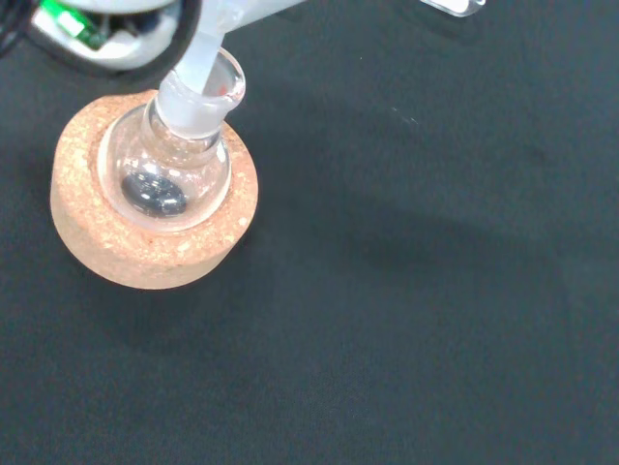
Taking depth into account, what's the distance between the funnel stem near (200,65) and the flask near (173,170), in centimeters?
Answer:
5.1 centimetres
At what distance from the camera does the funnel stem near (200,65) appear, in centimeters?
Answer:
17.8 centimetres
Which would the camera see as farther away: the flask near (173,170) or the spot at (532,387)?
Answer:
the spot at (532,387)
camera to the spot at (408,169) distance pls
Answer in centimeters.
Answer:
33.2 centimetres
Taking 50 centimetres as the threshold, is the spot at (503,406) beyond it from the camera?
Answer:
nope
